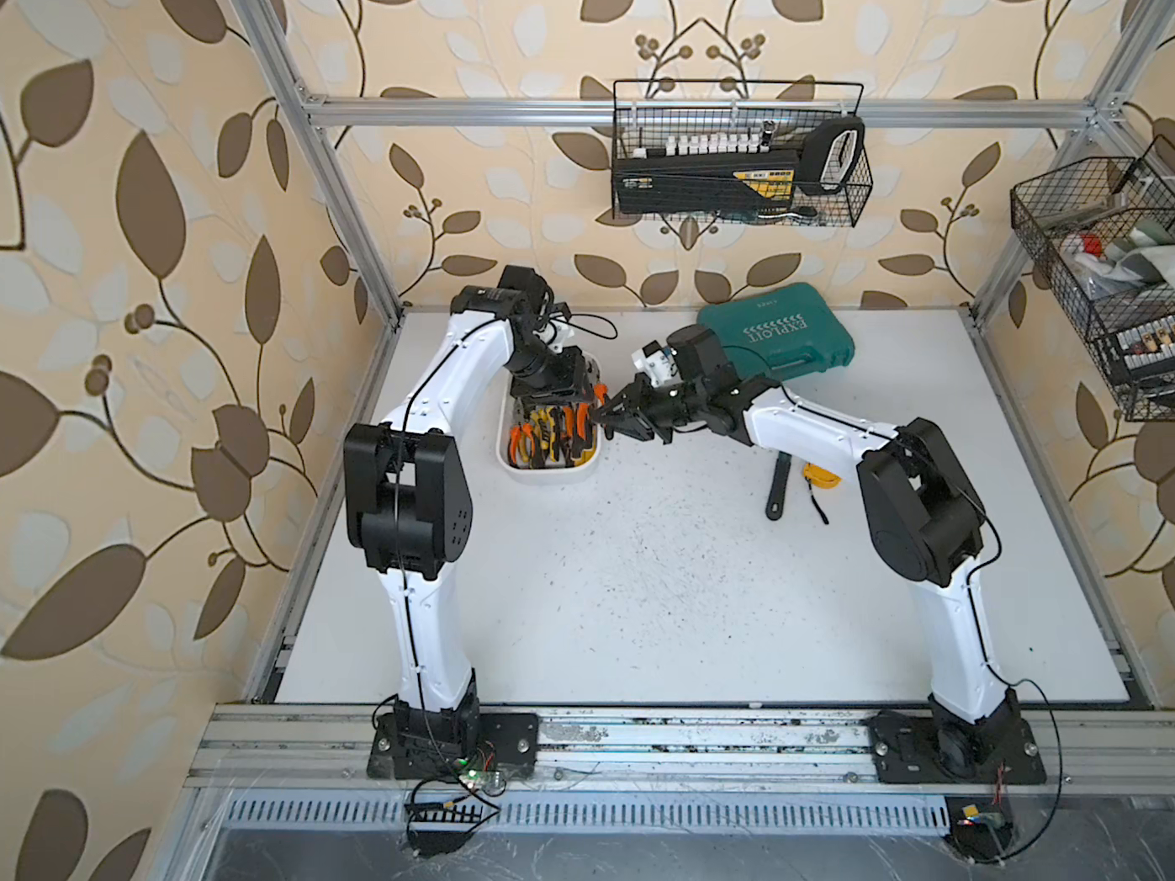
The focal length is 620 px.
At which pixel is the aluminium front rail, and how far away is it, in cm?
(237, 748), 76.6 cm
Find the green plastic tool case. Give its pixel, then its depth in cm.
(787, 331), 113.2 cm
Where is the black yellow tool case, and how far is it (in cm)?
(648, 184), 84.8 cm
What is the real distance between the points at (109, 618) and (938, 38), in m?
1.218
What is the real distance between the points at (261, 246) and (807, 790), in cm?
100.7
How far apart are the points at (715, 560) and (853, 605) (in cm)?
20.1
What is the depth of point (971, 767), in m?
0.660
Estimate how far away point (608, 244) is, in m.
1.142
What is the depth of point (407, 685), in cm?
63.1
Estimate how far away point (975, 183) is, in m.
1.050
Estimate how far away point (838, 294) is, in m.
1.227
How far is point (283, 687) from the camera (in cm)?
80.8
